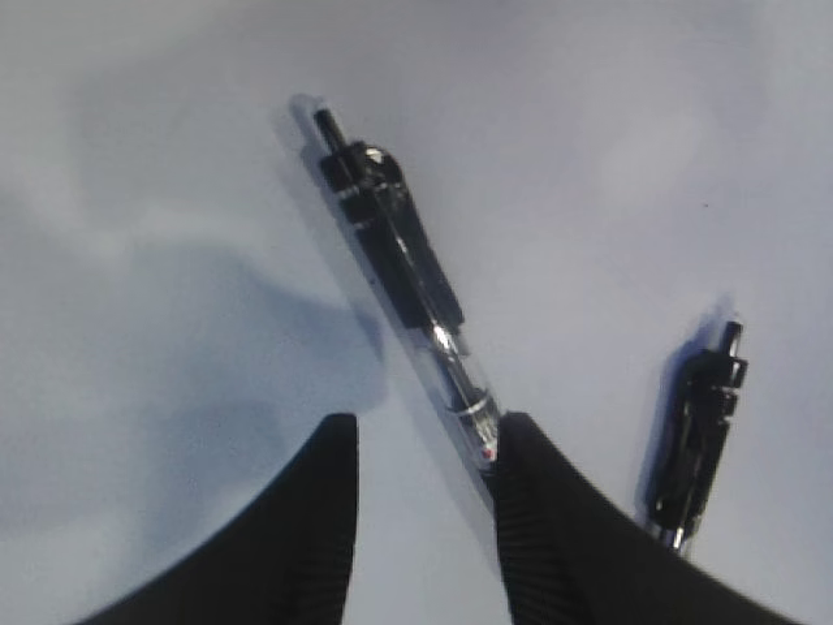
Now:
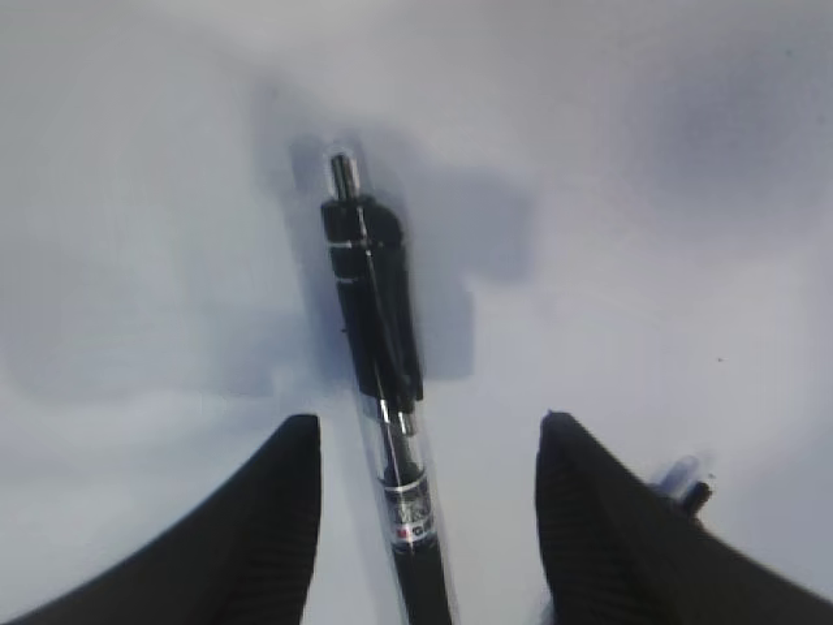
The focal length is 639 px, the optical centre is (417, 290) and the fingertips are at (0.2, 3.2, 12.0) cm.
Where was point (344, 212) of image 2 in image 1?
[341, 161]
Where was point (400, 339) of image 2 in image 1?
[425, 269]
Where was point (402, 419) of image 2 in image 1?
[453, 343]
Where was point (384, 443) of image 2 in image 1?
[443, 372]
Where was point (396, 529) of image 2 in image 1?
[480, 450]
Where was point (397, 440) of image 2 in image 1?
[455, 365]
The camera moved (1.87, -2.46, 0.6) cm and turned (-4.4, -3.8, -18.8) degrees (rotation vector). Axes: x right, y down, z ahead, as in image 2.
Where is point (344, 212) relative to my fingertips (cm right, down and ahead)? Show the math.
Match in image 1: (341, 161)
Lens distortion: small
With the camera's turn undone = (341, 161) rotated by (4.4, 3.8, 18.8) degrees = (436, 99)
Parallax in y = 99 − 212 = -113 px
Pixels from centre = 99 − 290 = -191 px
Depth = (focal length × move down − pixels from centre × move ahead) / parallax = (639 × (-2.46) − (-191) × 0.6) / (-113) = (-1571.94 − (-114.6)) / (-113) = -1457.34 / (-113) = 12.9 cm
Right of the camera = (x − centre x) × depth / focal length = (344 − 417) × 12.9 / 639 = -1.5 cm
Down from the camera = (y − centre y) × depth / focal length = (212 − 290) × 12.9 / 639 = -1.6 cm
From the fingertips = (right, down, depth) − fingertips = (-1.5, -1.6, 12.9) − (0.2, 3.2, 12.0) = (-1.7, -4.8, 0.9) cm
If I closed now, would that point be between the fingertips? no
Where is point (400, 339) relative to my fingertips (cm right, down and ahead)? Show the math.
Match in image 1: (425, 269)
Lens distortion: small
With the camera's turn undone = (425, 269) rotated by (4.4, 3.8, 18.8) degrees = (481, 231)
Parallax in y = 231 − 339 = -108 px
Pixels from centre = 231 − 290 = -59 px
Depth = (focal length × move down − pixels from centre × move ahead) / parallax = (639 × (-2.46) − (-59) × 0.6) / (-108) = (-1571.94 − (-35.4)) / (-108) = -1536.54 / (-108) = 14.2 cm
Right of the camera = (x − centre x) × depth / focal length = (400 − 417) × 14.2 / 639 = -0.4 cm
Down from the camera = (y − centre y) × depth / focal length = (339 − 290) × 14.2 / 639 = 1.1 cm
From the fingertips = (right, down, depth) − fingertips = (-0.4, 1.1, 14.2) − (0.2, 3.2, 12.0) = (-0.6, -2.1, 2.2) cm
If I closed now, would that point be between the fingertips? no
